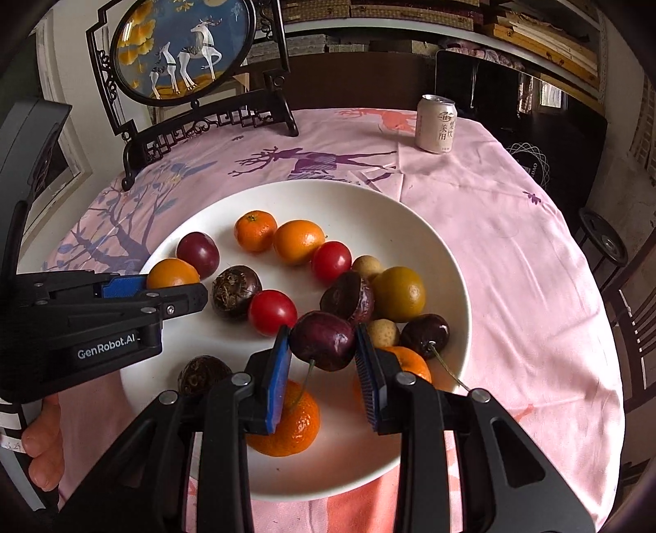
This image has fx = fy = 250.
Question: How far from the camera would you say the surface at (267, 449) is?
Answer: Roughly 9.9 centimeters from the viewpoint.

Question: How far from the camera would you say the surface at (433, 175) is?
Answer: Roughly 27.6 centimeters from the viewpoint.

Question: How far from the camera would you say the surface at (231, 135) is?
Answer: Roughly 47.3 centimeters from the viewpoint.

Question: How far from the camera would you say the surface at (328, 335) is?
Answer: Roughly 10.6 centimeters from the viewpoint.

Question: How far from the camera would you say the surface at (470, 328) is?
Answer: Roughly 12.8 centimeters from the viewpoint.

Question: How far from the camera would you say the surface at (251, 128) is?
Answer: Roughly 48.4 centimeters from the viewpoint.

